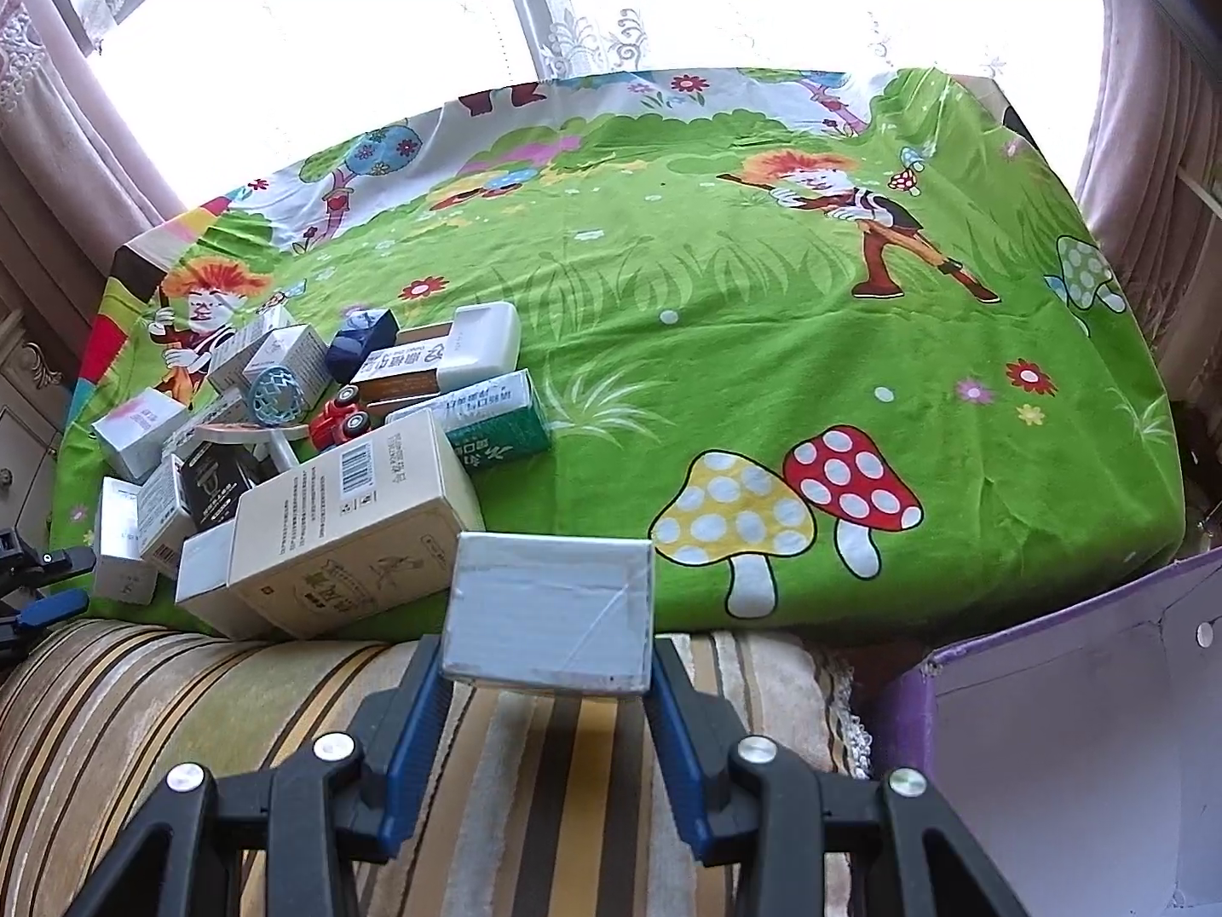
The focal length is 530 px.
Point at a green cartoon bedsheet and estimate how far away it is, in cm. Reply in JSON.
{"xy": [711, 340], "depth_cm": 25.1}
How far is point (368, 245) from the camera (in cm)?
44.1
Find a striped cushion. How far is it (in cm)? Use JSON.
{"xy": [558, 834], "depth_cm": 10.0}
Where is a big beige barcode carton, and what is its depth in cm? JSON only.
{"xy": [354, 527], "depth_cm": 17.1}
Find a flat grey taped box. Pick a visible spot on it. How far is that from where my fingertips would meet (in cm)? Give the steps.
Where the fingertips would meet: at (553, 655), depth: about 12.9 cm
Flat grey taped box: at (550, 613), depth: about 10.3 cm
Forward = object depth - fingertip depth = 10.3 - 12.9 = -2.6 cm
Right of the fingertips: about -0.1 cm
Down from the fingertips: about -1.6 cm
Straight-line distance = sqrt(forward^2 + right^2 + down^2) = sqrt((-2.6)^2 + (-0.1)^2 + (-1.6)^2) = 3.1 cm
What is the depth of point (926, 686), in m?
0.134
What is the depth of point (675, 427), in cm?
22.8
